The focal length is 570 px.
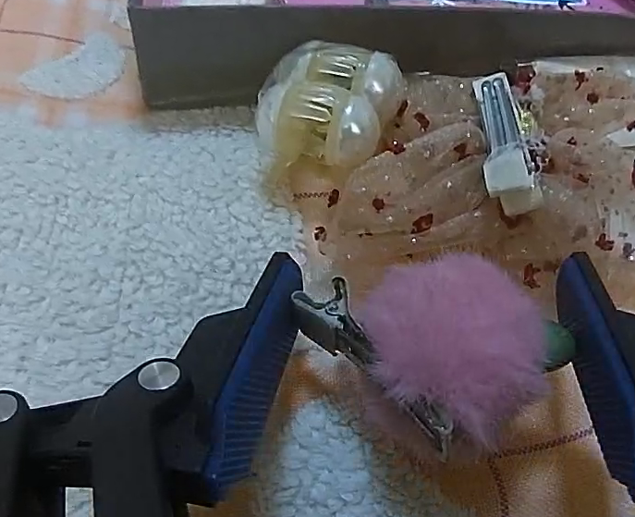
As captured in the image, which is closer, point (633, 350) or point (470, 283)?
point (633, 350)

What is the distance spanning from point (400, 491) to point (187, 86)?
140 millimetres

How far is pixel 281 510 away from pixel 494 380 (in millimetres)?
54

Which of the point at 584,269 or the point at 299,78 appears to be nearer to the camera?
the point at 584,269

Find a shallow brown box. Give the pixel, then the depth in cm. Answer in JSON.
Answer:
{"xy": [429, 46], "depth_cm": 18.1}

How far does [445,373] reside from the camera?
9.4 cm

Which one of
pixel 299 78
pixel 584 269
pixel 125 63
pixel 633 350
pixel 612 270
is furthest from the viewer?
pixel 125 63

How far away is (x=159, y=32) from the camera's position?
164 mm

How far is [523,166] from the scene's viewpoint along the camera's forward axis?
4.99 inches

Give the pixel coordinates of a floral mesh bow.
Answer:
(474, 188)

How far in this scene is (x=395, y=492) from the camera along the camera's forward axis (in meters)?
0.115

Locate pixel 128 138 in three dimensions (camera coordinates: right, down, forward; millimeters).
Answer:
(-62, -36, 175)

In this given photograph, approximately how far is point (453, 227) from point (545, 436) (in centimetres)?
5.5

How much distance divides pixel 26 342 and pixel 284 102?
93 millimetres

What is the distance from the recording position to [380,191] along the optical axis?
0.453 ft

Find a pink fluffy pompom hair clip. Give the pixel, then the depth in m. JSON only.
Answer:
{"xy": [451, 359], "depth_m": 0.095}

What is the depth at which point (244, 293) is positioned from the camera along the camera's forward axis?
0.472 ft

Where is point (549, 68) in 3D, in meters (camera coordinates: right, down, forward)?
(0.085, -0.068, 0.188)

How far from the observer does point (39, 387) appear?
123 mm

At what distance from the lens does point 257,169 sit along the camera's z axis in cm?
17.0
